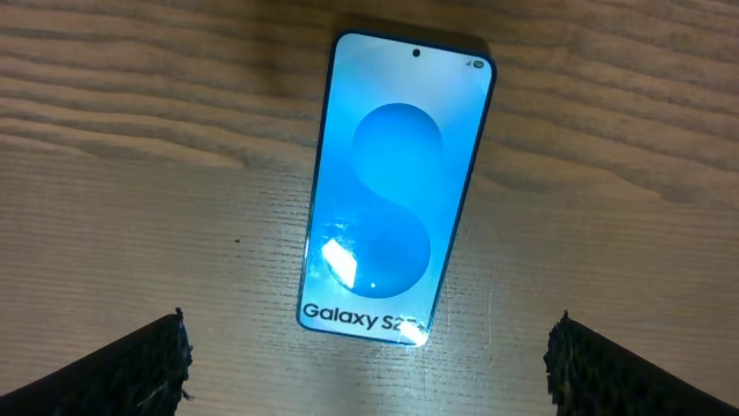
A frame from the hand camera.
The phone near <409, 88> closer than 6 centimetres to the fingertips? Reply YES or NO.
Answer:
NO.
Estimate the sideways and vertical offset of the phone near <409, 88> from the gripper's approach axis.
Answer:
Right: 1.7 centimetres, up: 4.6 centimetres.
